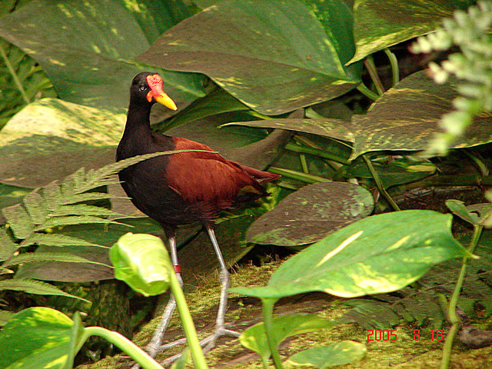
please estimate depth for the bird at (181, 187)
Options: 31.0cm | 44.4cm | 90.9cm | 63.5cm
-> 63.5cm
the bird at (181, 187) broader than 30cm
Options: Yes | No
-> No
